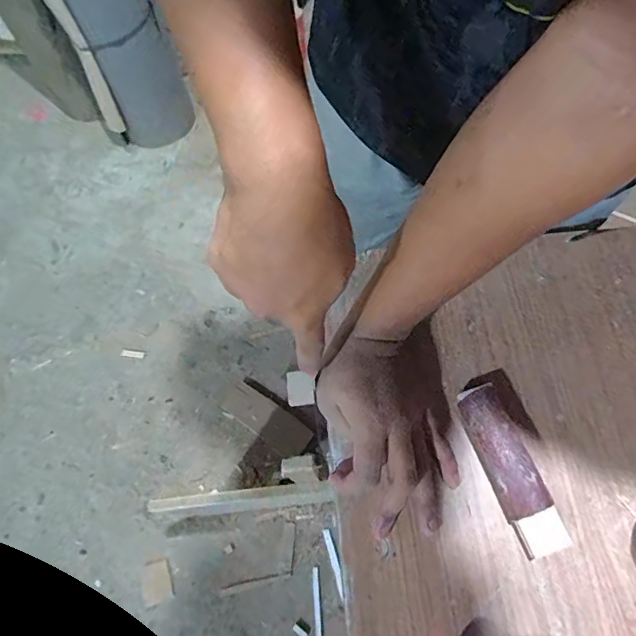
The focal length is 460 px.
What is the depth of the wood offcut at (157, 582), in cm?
101.6
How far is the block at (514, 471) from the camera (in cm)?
36.9
